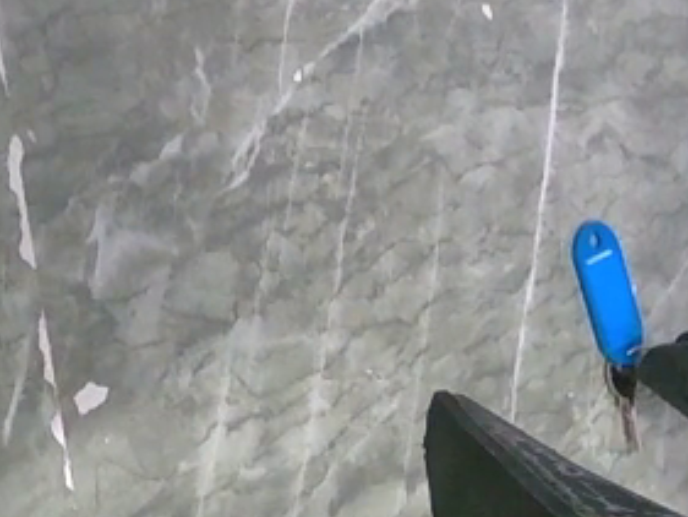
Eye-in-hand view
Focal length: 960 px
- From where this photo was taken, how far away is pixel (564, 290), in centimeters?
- That's 32.4 cm.
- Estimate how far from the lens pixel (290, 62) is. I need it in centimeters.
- It's roughly 26.6 cm from the lens.
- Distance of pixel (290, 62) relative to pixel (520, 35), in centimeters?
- Around 9.3 cm.
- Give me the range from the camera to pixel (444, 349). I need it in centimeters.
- Close to 29.1 cm.
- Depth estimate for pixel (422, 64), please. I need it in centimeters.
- The camera is 29.6 cm from pixel (422, 64).
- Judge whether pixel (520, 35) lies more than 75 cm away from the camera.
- No
